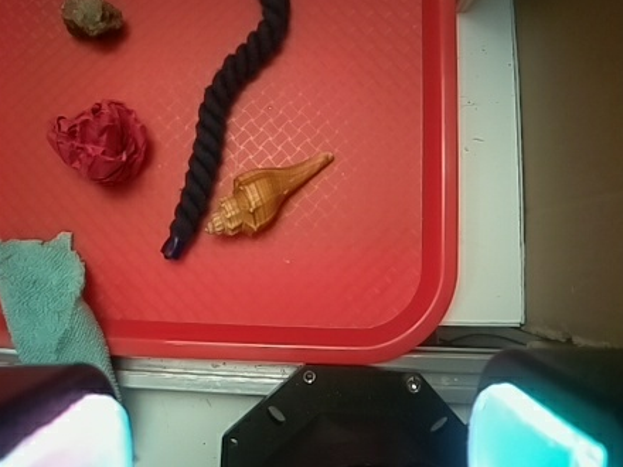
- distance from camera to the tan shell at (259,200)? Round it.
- Roughly 26 centimetres.
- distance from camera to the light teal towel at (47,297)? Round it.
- Roughly 27 centimetres.
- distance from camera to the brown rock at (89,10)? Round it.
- Roughly 26 centimetres.
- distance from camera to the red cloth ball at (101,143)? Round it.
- Roughly 25 centimetres.
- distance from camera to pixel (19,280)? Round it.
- Roughly 27 centimetres.
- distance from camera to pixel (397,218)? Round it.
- Roughly 29 centimetres.
